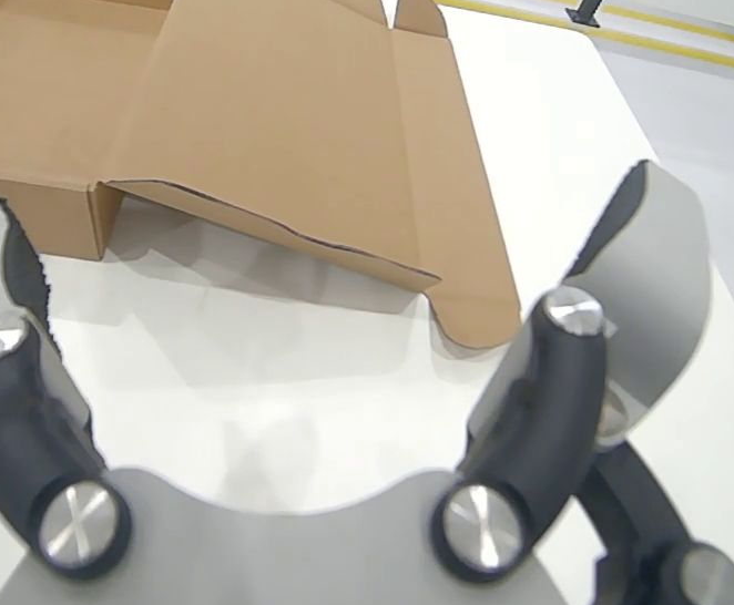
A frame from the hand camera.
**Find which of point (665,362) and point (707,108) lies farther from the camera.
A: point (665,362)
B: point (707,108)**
B: point (707,108)

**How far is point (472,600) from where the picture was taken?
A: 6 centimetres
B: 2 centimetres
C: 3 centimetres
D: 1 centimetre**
A: 6 centimetres

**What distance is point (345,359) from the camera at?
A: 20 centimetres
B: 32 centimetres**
B: 32 centimetres

